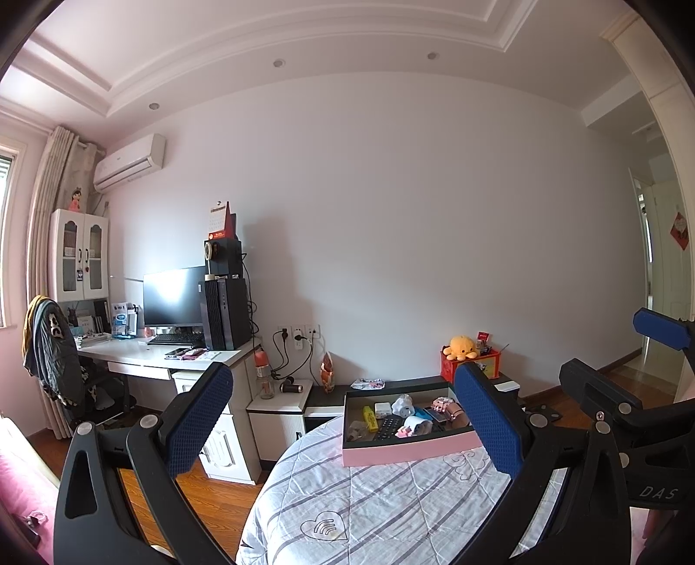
[request] How far from the spot at pixel x=442, y=84 is the spot at pixel x=456, y=179? Use m. Digits only.
[reply] 0.85
[request] How far from the spot at pixel x=333, y=489 is the spot at pixel x=181, y=385? Use m. Digits only.
[reply] 1.02
[request] How far from the spot at pixel x=306, y=320 is the spot at pixel x=199, y=427? Use m. Digits only.
[reply] 1.50
